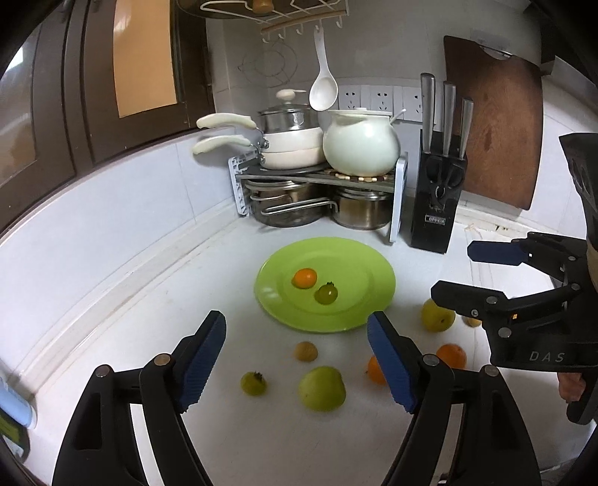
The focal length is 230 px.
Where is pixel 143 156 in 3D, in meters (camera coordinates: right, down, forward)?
(-0.300, -0.189, 0.347)

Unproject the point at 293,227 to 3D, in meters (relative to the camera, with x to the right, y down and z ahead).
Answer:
(-0.008, -0.062, 0.543)

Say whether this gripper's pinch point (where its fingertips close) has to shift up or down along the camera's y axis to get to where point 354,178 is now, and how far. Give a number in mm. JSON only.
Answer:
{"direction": "up", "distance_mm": 176}

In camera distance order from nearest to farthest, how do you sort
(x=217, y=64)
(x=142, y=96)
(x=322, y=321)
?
(x=322, y=321) → (x=142, y=96) → (x=217, y=64)

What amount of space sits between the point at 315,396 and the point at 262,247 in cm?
34.5

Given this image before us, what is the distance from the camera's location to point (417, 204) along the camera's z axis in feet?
1.28

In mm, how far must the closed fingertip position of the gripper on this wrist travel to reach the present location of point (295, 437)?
162

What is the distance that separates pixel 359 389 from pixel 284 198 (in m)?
0.39

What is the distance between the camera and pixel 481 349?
0.22 metres

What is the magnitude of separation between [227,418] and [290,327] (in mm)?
152

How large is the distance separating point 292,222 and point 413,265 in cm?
28.5

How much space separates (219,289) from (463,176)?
1.511 feet

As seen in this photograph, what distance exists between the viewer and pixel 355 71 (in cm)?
43.4

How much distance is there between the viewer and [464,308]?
0.11m

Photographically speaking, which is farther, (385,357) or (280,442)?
(280,442)

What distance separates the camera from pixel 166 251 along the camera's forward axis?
1.435 feet

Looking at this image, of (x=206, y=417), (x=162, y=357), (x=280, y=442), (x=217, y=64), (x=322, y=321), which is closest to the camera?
(x=162, y=357)

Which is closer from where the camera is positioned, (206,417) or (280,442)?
(280,442)

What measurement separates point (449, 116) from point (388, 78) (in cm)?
27.4

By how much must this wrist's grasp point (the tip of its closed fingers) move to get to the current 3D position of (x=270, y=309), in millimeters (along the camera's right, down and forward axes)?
(-36, 43, 183)

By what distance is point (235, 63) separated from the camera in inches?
16.76

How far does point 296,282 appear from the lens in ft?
1.15

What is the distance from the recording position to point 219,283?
39.7 centimetres

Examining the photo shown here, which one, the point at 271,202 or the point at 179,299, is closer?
the point at 179,299

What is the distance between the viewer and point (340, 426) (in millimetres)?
186

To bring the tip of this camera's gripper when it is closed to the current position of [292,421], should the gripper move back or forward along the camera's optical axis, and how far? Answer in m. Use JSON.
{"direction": "forward", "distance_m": 0.065}

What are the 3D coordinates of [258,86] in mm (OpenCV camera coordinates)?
(-100, -433, 477)
